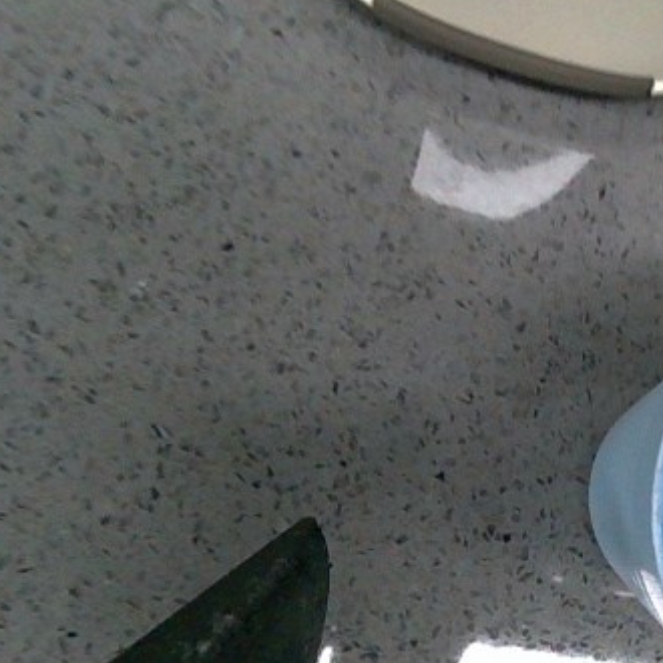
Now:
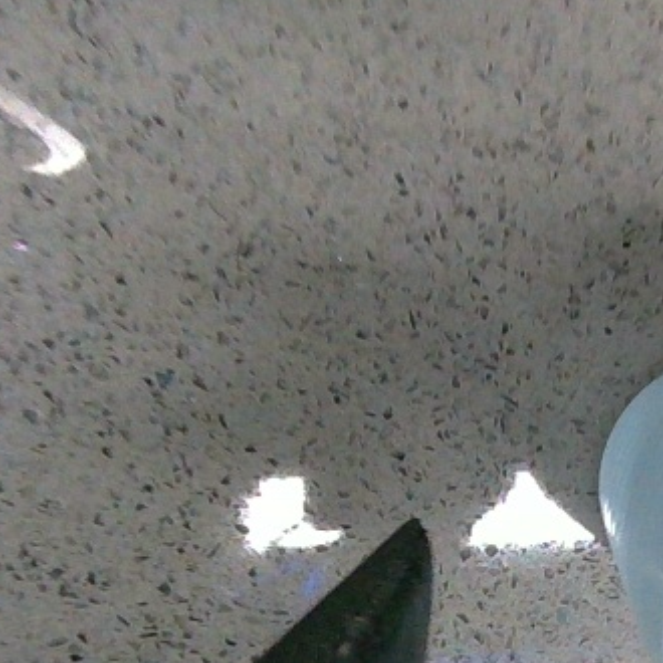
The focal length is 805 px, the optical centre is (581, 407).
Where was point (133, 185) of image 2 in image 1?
out of view
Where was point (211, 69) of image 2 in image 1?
out of view
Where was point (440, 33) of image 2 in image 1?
out of view
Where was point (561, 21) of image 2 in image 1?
out of view
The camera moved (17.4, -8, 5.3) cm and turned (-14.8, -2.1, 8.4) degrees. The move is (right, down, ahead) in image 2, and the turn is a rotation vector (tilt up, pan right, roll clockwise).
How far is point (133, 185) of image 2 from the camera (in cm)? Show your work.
Match in image 1: out of view, so can't triangulate
Depth by eye ≈ 16.1 cm
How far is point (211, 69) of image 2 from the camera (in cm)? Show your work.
Match in image 1: out of view, so can't triangulate
Depth by eye ≈ 16.1 cm
